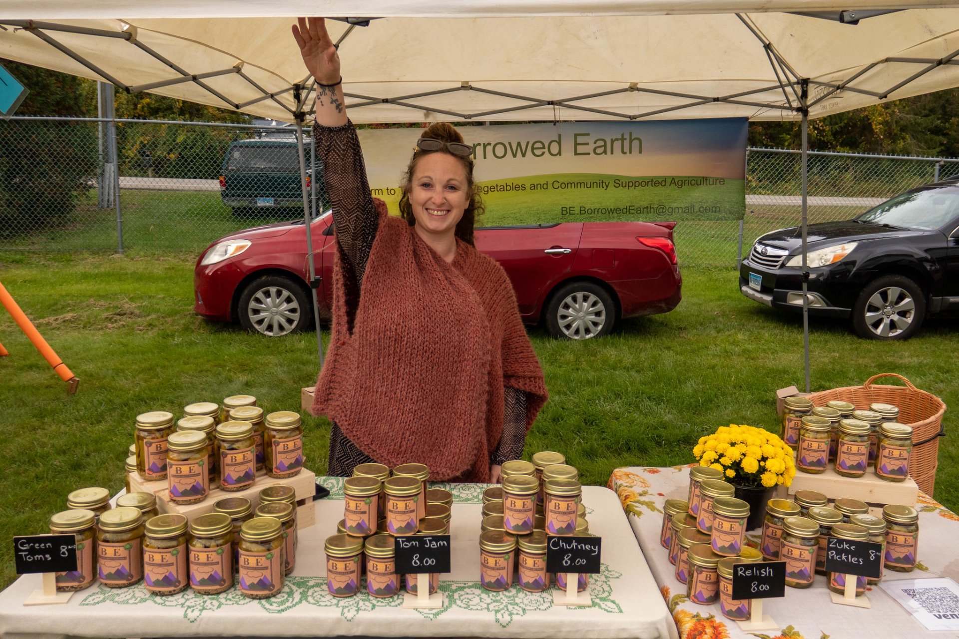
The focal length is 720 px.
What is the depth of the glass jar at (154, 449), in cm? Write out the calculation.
Edges: (155, 411), (151, 480)
Actual span ≈ 19.1 cm
Span in the image = √((155 - 151)² + (480 - 411)²) = 69 px
Distance = focal length · actual span / span in the image = 720 · 19.1 / 69 = 199.3 cm
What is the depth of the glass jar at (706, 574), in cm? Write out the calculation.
Edges: (704, 543), (703, 604)
Actual span ≈ 15.2 cm
Span in the image = √((704 - 703)² + (604 - 543)²) = 61 px
Distance = focal length · actual span / span in the image = 720 · 15.2 / 61 = 179.4 cm
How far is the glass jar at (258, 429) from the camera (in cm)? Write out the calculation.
Edges: (249, 405), (256, 471)
Actual span ≈ 19.2 cm
Span in the image = √((256 - 249)² + (471 - 405)²) = 66 px
Distance = focal length · actual span / span in the image = 720 · 19.2 / 66 = 209.5 cm
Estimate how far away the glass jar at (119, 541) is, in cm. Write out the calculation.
Edges: (119, 506), (119, 586)
Actual span ≈ 19.4 cm
Span in the image = 586 - 506 = 80 px
Distance = focal length · actual span / span in the image = 720 · 19.4 / 80 = 174.6 cm
